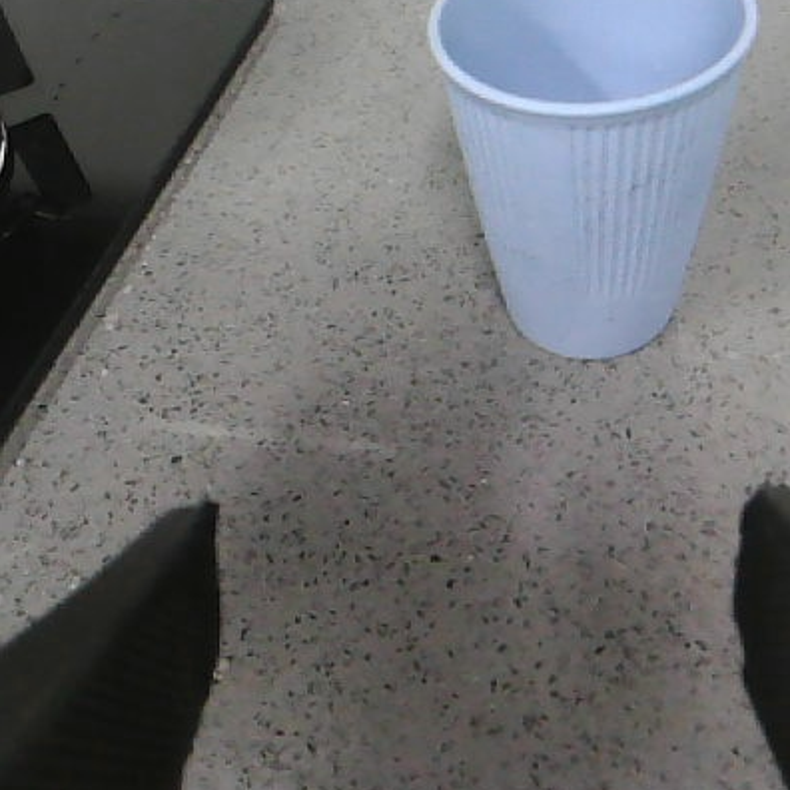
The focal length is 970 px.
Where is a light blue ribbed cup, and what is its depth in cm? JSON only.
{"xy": [597, 144], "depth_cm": 22.9}
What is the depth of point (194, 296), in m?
0.344
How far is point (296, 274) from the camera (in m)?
0.348
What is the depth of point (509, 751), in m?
0.231
